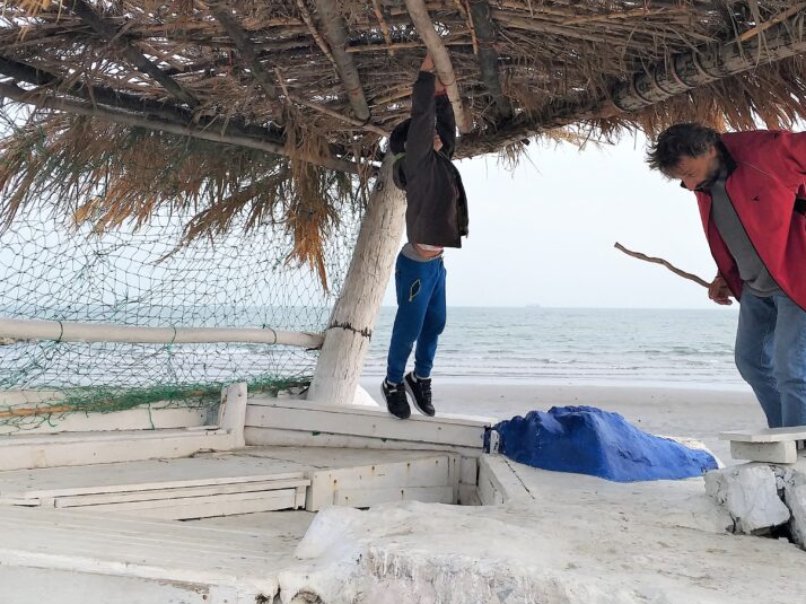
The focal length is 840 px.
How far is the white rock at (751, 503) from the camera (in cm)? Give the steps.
Opposite edges: (707, 495), (781, 496)
True size ≈ 22.5 cm
Size in the image = √((781 − 707)² + (496 − 495)²) = 74 px
Depth = focal length × true size ÷ size in the image = 840 × 22.5 ÷ 74 = 255.4 cm
